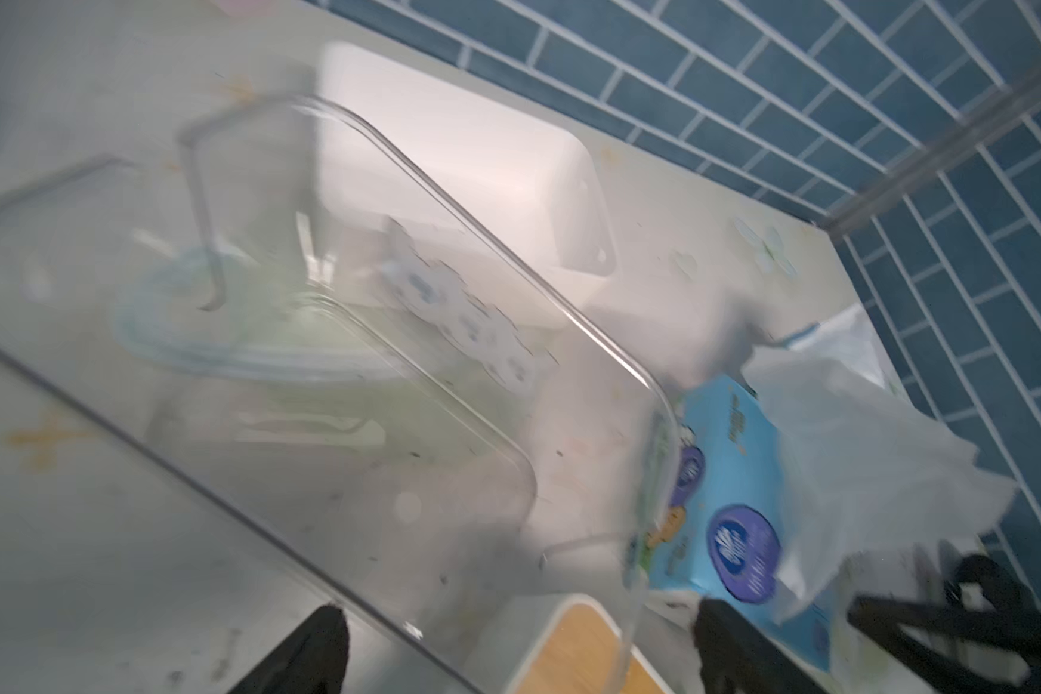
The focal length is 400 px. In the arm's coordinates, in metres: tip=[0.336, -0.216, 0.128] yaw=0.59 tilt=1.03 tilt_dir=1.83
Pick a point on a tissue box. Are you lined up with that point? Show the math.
Tissue box: at (711, 553)
Where the gripper would land, going straight down: (402, 606)
Error right in the image ≈ 0.135 m
Error up in the image ≈ 0.020 m
Image right, in the arm's axes = (cos(yaw), sin(yaw)) = (cos(0.59), sin(0.59)) = (0.831, 0.556)
Image up, in the arm's axes = (-sin(yaw), cos(yaw)) = (-0.556, 0.831)
Move = error right * image right + error up * image up = 0.135 * (0.831, 0.556) + 0.020 * (-0.556, 0.831) = (0.101, 0.092) m
Target = tip + move = (0.336, -0.216) + (0.101, 0.092) = (0.437, -0.124) m
Length of the move = sqrt(0.101^2 + 0.092^2) = 0.137 m
Lined up (within 0.02 m)? 0.137 >= 0.02, so no
